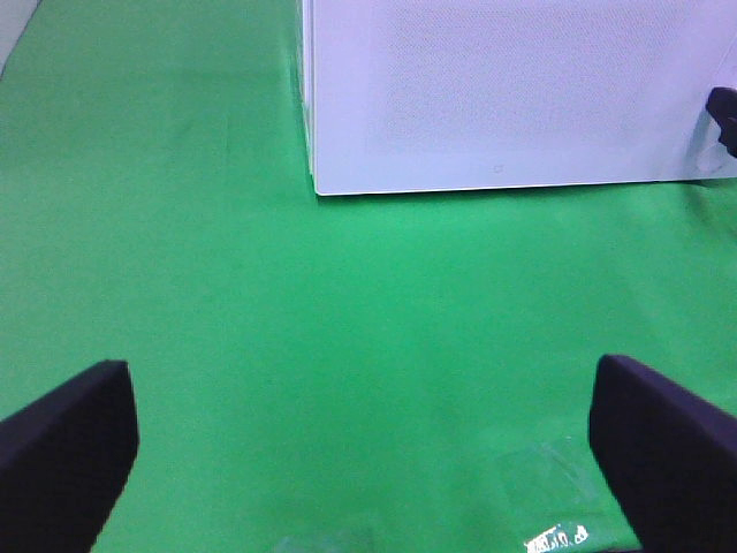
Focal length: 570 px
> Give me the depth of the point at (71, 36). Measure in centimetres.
about 73.5 cm
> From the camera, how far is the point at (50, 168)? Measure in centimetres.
about 56.0 cm
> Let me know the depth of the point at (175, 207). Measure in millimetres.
about 531 mm
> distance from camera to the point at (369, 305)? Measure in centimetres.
about 46.4 cm
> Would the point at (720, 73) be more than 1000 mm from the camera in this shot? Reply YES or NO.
NO
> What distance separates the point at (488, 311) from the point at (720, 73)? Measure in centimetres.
about 30.2 cm
